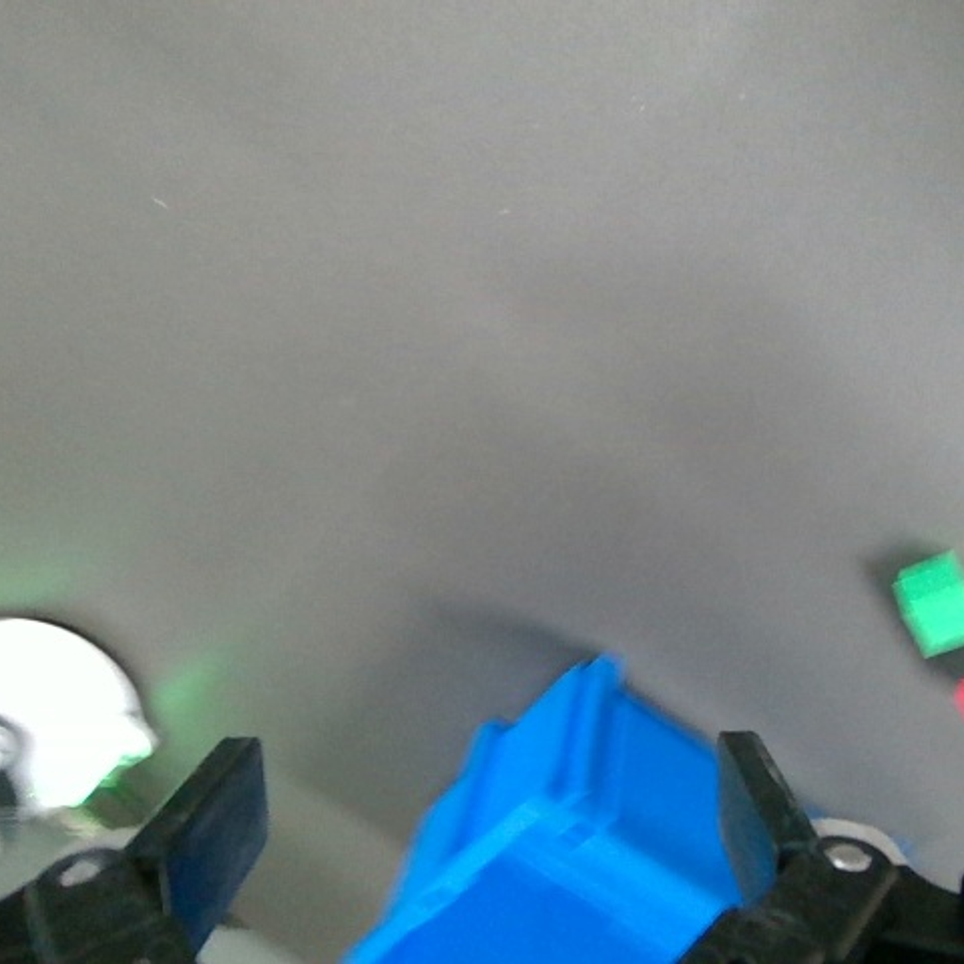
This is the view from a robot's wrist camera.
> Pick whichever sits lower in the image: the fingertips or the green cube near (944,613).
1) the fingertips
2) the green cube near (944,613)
1
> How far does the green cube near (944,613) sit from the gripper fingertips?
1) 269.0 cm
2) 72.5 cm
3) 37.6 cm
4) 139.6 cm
3
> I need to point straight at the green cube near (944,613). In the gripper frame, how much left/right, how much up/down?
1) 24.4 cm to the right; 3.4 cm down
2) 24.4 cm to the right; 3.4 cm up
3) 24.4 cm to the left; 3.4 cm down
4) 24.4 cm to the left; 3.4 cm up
1
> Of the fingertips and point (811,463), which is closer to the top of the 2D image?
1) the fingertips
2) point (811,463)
2
